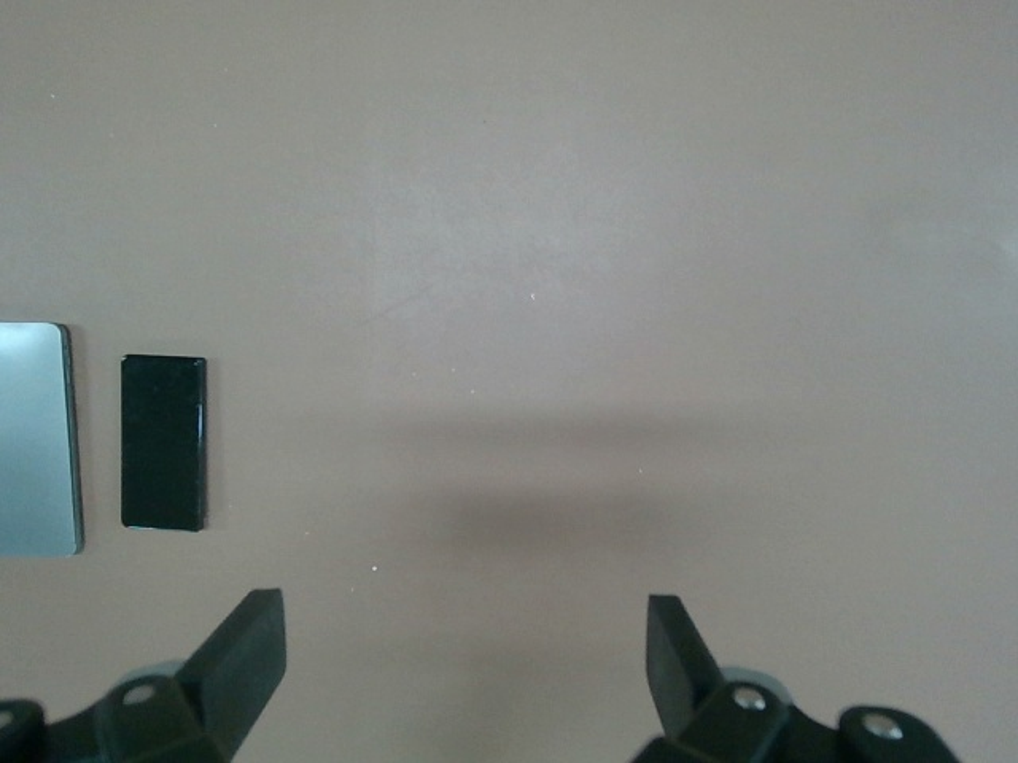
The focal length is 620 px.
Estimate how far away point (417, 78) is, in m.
0.517
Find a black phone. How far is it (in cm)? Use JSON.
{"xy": [161, 385], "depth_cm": 53.9}
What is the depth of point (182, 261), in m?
0.536
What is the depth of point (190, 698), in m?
0.112
